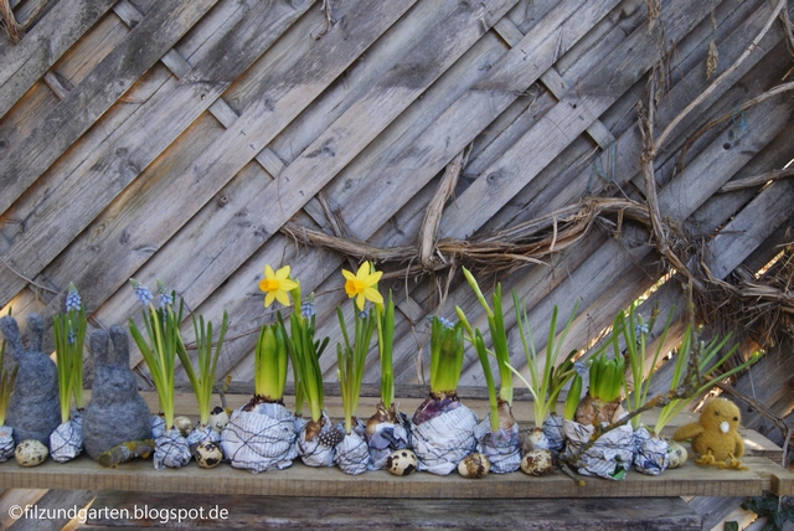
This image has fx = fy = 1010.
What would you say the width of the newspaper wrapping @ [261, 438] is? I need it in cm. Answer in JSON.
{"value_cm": 8.3}
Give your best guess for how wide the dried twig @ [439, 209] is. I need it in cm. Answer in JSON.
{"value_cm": 2.2}
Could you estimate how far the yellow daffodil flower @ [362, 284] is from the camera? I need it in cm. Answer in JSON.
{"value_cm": 107.9}
